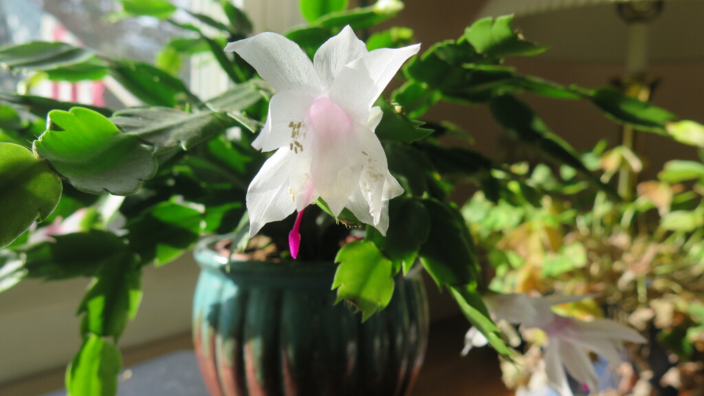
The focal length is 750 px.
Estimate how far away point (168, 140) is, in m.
0.246
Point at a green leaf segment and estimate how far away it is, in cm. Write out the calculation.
Position in the image: (94, 152)
Edges: (47, 130), (149, 177)
Size in the image = sqrt((149 - 47)**2 + (177 - 130)**2) = 112 px
Real size ~ 3.5 cm
Depth = focal length * real size / size in the image = 750 * 3.5 / 112 = 23.4 cm
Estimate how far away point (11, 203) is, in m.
0.216
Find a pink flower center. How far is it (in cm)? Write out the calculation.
Position in the image: (295, 236)
Edges: (292, 256), (301, 209)
Size in the image = sqrt((301 - 292)**2 + (256 - 209)**2) = 48 px
Real size ~ 1.5 cm
Depth = focal length * real size / size in the image = 750 * 1.5 / 48 = 23.4 cm
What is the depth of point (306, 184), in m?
0.221
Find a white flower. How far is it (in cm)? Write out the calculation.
Position in the image: (322, 128)
Edges: (322, 45), (335, 215)
Size in the image = sqrt((335 - 322)**2 + (215 - 45)**2) = 170 px
Real size ~ 5.0 cm
Depth = focal length * real size / size in the image = 750 * 5.0 / 170 = 22.1 cm
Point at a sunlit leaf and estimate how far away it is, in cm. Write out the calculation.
Position in the image: (171, 126)
Edges: (111, 119), (234, 124)
Size in the image = sqrt((234 - 111)**2 + (124 - 119)**2) = 123 px
Real size ~ 4.2 cm
Depth = focal length * real size / size in the image = 750 * 4.2 / 123 = 25.6 cm
